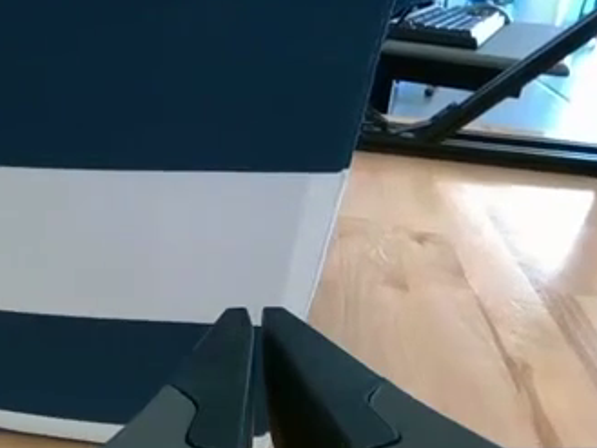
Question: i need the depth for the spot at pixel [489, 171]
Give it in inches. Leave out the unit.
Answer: 27.1

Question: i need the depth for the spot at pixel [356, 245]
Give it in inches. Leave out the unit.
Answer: 19.2

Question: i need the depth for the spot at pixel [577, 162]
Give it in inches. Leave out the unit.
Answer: 27.4

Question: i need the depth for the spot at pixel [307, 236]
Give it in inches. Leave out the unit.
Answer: 7.2

